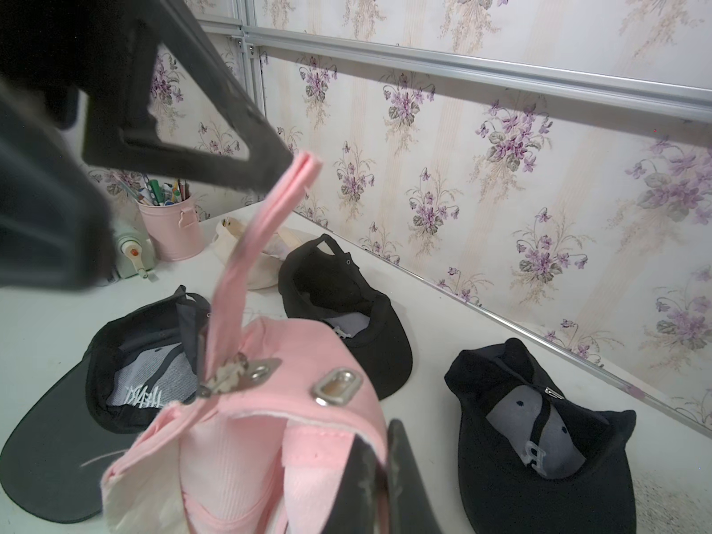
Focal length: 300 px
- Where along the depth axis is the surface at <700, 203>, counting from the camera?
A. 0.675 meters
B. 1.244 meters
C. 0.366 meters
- C
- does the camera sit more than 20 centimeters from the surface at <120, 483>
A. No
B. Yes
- A
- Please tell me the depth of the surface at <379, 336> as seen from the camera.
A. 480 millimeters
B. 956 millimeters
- A
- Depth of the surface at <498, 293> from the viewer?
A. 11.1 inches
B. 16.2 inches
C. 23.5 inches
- C
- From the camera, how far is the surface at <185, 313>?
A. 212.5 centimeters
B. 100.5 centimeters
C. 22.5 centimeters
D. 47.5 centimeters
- D
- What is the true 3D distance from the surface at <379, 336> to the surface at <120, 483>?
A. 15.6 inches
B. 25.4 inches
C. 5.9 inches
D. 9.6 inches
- A
